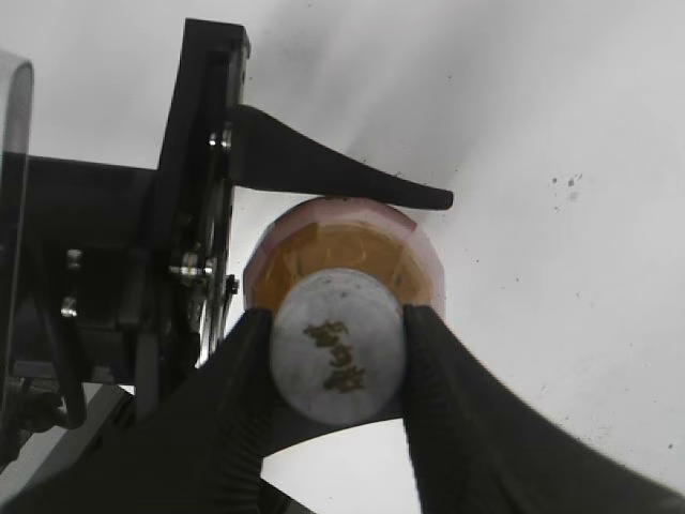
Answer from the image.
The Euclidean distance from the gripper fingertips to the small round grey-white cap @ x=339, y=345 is 1.6 cm.
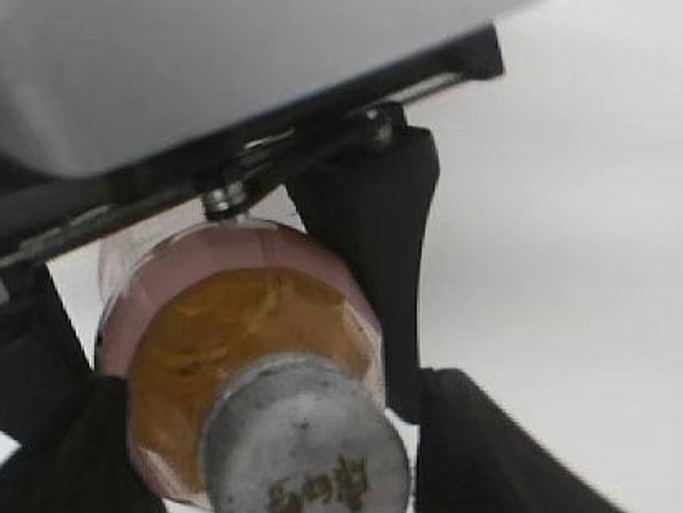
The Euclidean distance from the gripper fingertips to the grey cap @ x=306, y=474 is 0.9 cm.
